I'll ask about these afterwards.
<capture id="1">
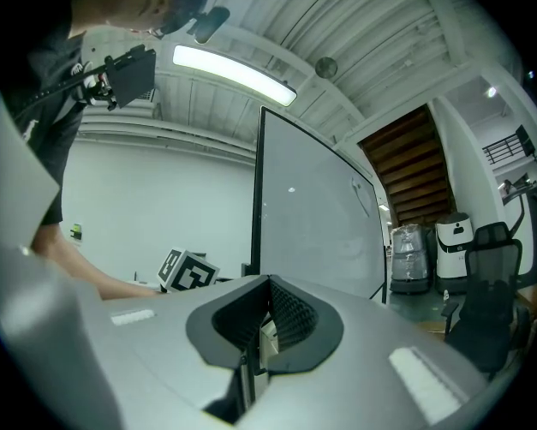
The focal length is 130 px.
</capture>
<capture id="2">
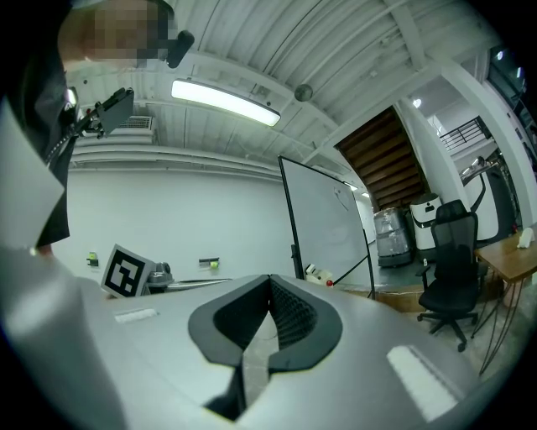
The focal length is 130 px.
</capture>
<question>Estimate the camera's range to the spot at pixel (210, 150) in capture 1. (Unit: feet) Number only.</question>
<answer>6</answer>
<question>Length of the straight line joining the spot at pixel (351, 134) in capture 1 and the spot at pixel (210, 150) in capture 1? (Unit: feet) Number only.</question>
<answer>7</answer>
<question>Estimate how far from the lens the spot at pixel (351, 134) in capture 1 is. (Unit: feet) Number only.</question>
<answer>5</answer>
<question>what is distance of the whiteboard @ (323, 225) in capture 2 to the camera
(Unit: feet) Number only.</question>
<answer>3</answer>
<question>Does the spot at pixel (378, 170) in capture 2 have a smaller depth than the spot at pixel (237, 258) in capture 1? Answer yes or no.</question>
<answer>No</answer>
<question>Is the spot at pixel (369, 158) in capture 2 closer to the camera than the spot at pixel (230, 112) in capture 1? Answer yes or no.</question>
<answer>No</answer>
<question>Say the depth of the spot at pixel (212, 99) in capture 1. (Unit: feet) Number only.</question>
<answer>4</answer>
